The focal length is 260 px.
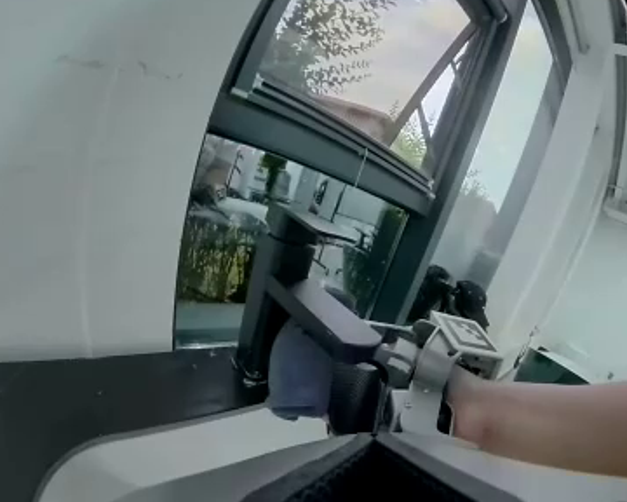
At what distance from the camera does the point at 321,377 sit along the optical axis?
19.7 centimetres

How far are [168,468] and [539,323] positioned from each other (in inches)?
128.45

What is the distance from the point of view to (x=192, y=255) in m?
0.691

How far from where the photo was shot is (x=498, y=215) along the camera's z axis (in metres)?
1.521

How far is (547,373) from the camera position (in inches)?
37.08

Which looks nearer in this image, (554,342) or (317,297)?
(317,297)

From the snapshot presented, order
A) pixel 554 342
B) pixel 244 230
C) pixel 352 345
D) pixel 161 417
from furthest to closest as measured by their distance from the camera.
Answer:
1. pixel 554 342
2. pixel 244 230
3. pixel 161 417
4. pixel 352 345

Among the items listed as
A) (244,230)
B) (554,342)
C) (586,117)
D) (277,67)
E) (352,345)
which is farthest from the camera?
(554,342)

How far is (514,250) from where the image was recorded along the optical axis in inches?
50.96

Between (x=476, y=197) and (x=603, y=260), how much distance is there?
311.4 cm

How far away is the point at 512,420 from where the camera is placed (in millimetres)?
136

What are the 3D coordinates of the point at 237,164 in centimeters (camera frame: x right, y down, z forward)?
(-18.5, -21.0, 65.0)

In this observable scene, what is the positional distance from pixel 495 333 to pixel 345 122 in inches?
57.50

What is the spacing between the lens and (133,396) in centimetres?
20.3

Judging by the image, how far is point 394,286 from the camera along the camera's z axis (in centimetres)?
98.4

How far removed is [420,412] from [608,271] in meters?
4.303

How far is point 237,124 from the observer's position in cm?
52.2

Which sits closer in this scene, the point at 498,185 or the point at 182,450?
the point at 182,450

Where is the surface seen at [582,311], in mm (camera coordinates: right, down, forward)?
(3615, 655, 2369)

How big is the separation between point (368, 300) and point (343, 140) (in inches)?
26.05

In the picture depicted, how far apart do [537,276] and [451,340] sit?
1.620 m

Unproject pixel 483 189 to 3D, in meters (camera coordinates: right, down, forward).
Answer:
(0.932, -0.389, 1.305)
